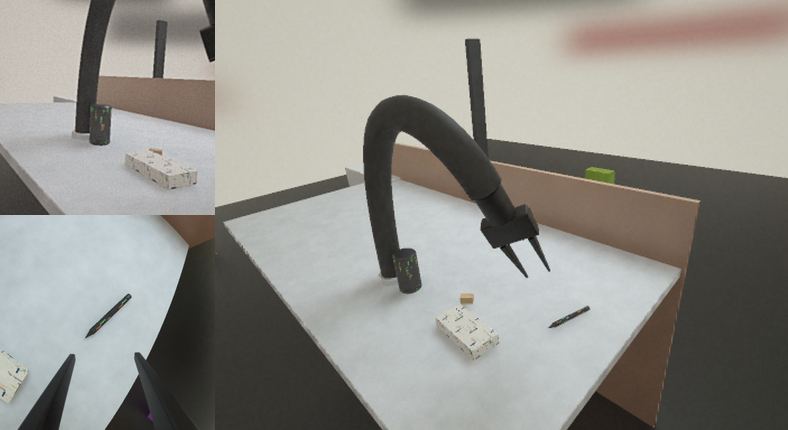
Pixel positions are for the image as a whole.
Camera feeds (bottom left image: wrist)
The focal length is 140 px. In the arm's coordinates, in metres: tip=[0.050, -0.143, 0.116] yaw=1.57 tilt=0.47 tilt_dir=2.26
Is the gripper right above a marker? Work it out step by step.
Marker: pixel (109, 315)
Spot straight below the gripper: (73, 339)
Error right in the image ~ 0.069 m
Error up in the image ~ 0.044 m
Image right, in the arm's axes = (cos(yaw), sin(yaw)) = (cos(1.57), sin(1.57)) = (0.001, 1.000)
Image up, in the arm's axes = (-sin(yaw), cos(yaw)) = (-1.000, 0.001)
Move = error right * image right + error up * image up = 0.069 * (0.001, 1.000) + 0.044 * (-1.000, 0.001) = (-0.044, 0.069) m
New position = tip + move = (0.050, -0.143) + (-0.044, 0.069) = (0.006, -0.074) m
Length of the move = sqrt((-0.044)**2 + 0.069**2) = 0.082 m
Lined up (within 0.02 m)? 0.082 >= 0.02, so no
